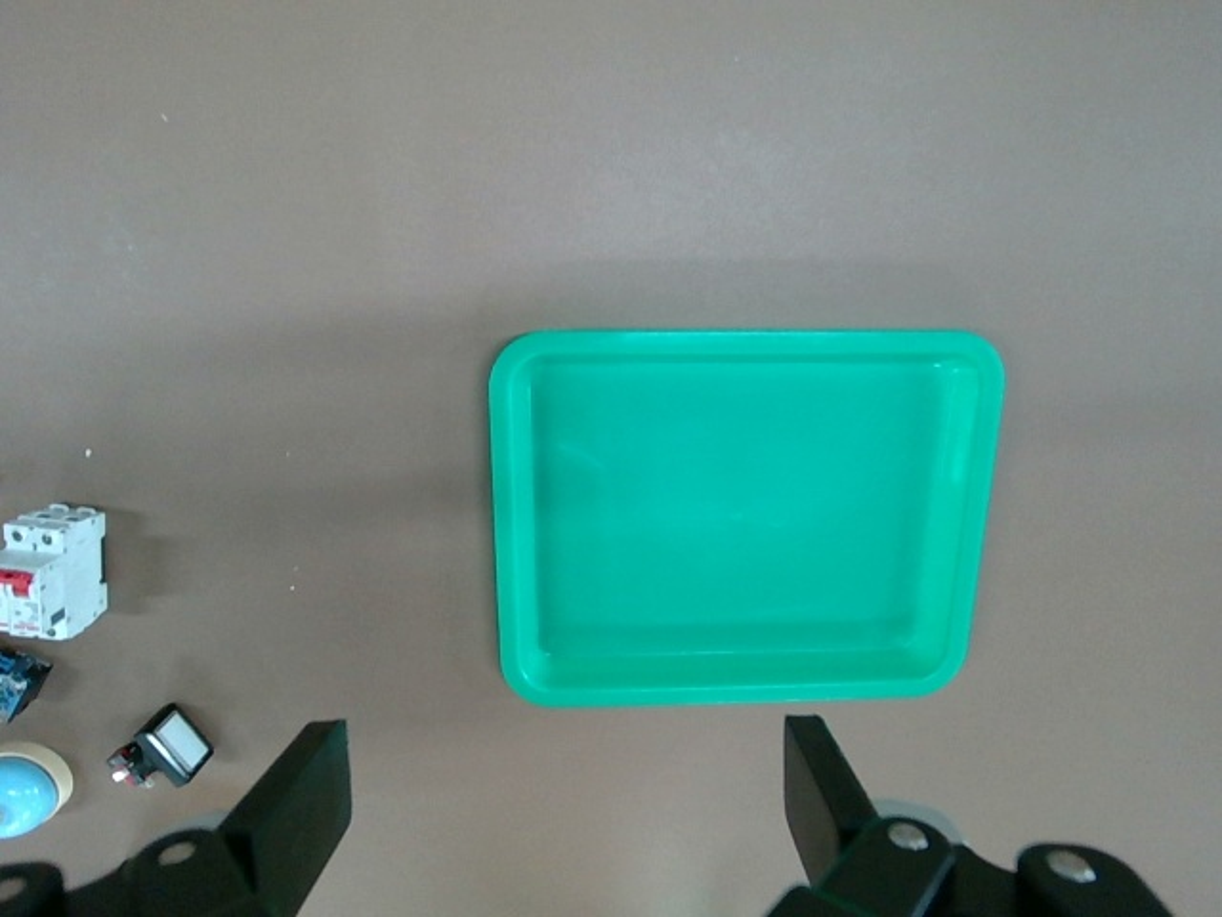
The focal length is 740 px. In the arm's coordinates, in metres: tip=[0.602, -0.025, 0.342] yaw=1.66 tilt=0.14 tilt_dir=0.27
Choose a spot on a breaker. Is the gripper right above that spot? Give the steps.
Breaker: at (52, 570)
Spot straight below the gripper: (581, 423)
Offset right in the image ≈ -0.329 m
Offset up in the image ≈ -0.075 m
Image right, in the arm's axes = (cos(yaw), sin(yaw)) = (cos(1.66), sin(1.66)) = (-0.089, 0.996)
Image up, in the arm's axes = (-sin(yaw), cos(yaw)) = (-0.996, -0.089)
Move = offset right · image right + offset up · image up = -0.329 · (-0.089, 0.996) + (-0.075) · (-0.996, -0.089) = (0.104, -0.321) m
New position = tip + move = (0.602, -0.025) + (0.104, -0.321) = (0.706, -0.346) m
Distance to move = √(0.104² + (-0.321)²) = 0.337 m
Lined up (within 0.02 m)? 0.337 ≥ 0.02, so no
